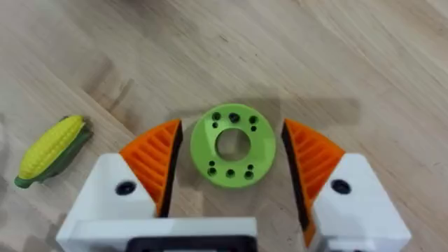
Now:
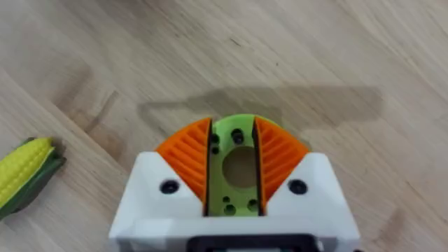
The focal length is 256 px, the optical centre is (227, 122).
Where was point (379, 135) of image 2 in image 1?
[336, 108]
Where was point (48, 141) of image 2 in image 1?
[80, 117]
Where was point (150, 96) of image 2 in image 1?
[158, 82]
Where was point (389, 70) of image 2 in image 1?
[343, 57]
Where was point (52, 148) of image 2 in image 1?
[84, 123]
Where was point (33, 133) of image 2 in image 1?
[67, 112]
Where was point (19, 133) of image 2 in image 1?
[56, 113]
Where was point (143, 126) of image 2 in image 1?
[153, 105]
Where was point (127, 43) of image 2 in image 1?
[139, 41]
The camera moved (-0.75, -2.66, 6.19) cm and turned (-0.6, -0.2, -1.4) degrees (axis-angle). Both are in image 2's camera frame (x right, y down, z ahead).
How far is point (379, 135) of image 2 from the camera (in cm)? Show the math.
In image 1: (336, 108)
Lens distortion: small
Without the rotation = (336, 108) rotated by (0.6, 0.2, 1.4) degrees = (337, 108)
Shift in x = 337 - 379 = -42 px
Pixels from centre = 337 - 227 = 110 px
Depth = (focal length · move right - pixels from centre · move ahead) / shift = (256 · (-0.75) - 110 · 6.19) / (-42) = (-192 - 680.9) / (-42) = -872.9 / (-42) = 20.8 cm
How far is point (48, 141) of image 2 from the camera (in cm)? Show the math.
In image 1: (80, 117)
Lens distortion: small
Without the rotation = (80, 117) rotated by (0.6, 0.2, 1.4) degrees = (81, 111)
Shift in x = 81 - 48 = 33 px
Pixels from centre = 81 - 227 = -146 px
Depth = (focal length · move right - pixels from centre · move ahead) / shift = (256 · (-0.75) - (-146) · 6.19) / 33 = (-192 - (-903.74)) / 33 = 711.74 / 33 = 21.6 cm
